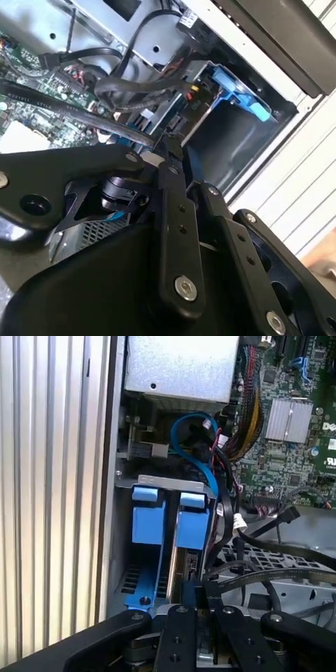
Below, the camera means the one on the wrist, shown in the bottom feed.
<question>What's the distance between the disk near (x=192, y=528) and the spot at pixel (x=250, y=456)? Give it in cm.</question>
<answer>15.7 cm</answer>
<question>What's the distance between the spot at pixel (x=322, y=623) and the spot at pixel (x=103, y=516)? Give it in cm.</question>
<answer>23.0 cm</answer>
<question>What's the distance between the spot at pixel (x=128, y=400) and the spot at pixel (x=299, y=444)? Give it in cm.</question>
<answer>21.0 cm</answer>
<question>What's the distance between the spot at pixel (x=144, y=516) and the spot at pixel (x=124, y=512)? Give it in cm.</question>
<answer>3.8 cm</answer>
